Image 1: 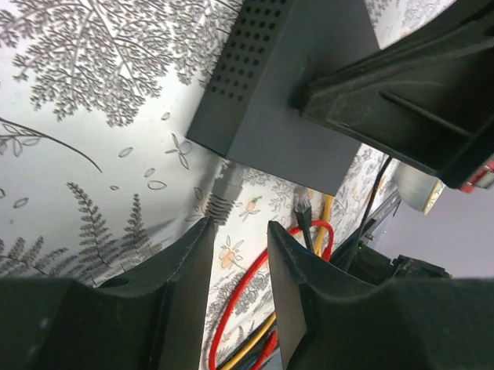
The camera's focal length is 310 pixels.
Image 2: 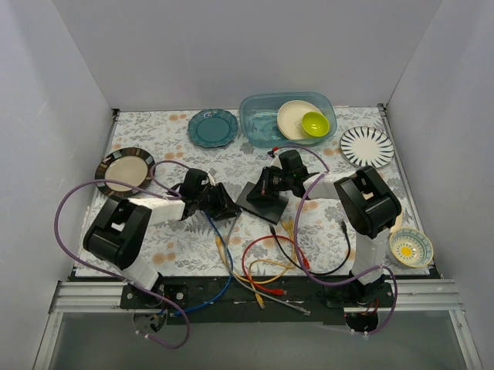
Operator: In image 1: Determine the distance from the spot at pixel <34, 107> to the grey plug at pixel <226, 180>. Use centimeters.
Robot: about 8.1 centimetres
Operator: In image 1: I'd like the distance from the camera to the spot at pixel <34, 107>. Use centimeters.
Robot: about 8.6 centimetres
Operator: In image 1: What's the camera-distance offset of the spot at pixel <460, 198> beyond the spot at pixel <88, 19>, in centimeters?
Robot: about 55.2 centimetres
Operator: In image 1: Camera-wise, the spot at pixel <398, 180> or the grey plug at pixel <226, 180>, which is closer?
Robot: the grey plug at pixel <226, 180>
